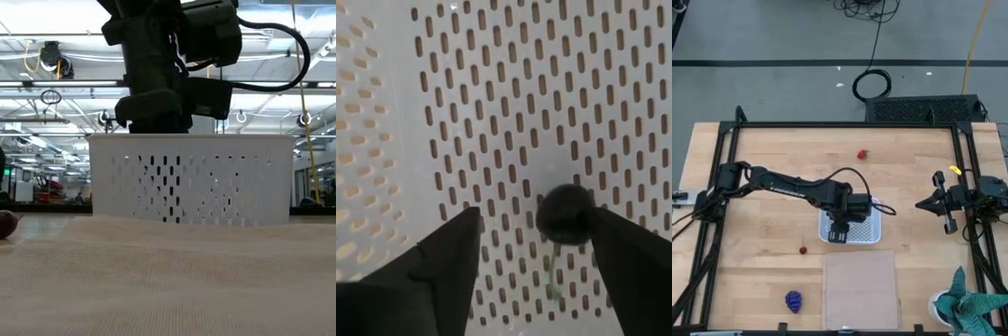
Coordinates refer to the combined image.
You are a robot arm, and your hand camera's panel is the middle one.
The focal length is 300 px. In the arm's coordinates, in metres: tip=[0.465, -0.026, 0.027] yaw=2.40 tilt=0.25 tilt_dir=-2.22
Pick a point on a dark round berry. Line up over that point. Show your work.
Dark round berry: at (565, 214)
Going straight down, the gripper lands at: (537, 217)
Gap right in the image ≈ 0.010 m
Gap up in the image ≈ 0.002 m
Image right, in the arm's axes = (cos(yaw), sin(yaw)) = (cos(2.40), sin(2.40)) = (-0.737, 0.675)
Image up, in the arm's axes = (-sin(yaw), cos(yaw)) = (-0.675, -0.737)
Move = gap right · image right + gap up · image up = 0.010 · (-0.737, 0.675) + 0.002 · (-0.675, -0.737) = (-0.009, 0.005) m
Goal = tip + move = (0.465, -0.026) + (-0.009, 0.005) = (0.456, -0.021) m
Length of the move = √((-0.009)² + 0.005²) = 0.010 m
Already lined up (within 0.02 m)? 0.010 < 0.02, so yes
